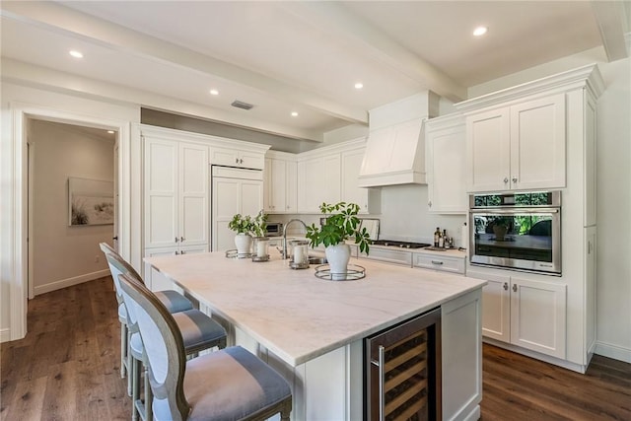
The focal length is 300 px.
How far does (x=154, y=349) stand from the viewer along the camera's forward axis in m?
1.05

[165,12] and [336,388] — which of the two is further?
[165,12]

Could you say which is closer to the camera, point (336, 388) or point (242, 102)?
point (336, 388)

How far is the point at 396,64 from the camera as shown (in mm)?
2738

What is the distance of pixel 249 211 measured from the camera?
4730 mm

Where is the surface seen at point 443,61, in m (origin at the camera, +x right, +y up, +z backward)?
(1.29, 1.51, -3.01)

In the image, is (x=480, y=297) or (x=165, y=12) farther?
(x=165, y=12)

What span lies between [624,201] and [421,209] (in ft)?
6.21

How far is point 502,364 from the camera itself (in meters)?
2.55

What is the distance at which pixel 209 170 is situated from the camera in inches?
170

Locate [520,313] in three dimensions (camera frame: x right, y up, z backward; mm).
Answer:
(1815, -910, -2639)

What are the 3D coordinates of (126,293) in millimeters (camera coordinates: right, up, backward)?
(-688, -302, -1084)

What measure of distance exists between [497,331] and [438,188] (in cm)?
159

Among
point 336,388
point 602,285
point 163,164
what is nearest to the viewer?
point 336,388

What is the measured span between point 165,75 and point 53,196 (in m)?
3.64

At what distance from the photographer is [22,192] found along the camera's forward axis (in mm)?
3072

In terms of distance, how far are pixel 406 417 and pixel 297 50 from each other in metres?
2.85

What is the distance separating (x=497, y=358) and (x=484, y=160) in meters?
1.81

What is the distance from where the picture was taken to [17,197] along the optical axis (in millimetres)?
3033

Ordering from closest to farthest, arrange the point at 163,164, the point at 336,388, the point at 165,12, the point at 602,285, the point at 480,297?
the point at 336,388, the point at 480,297, the point at 165,12, the point at 602,285, the point at 163,164

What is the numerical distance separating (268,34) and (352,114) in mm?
1959

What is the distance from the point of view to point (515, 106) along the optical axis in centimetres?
267

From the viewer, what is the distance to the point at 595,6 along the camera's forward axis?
1954 mm
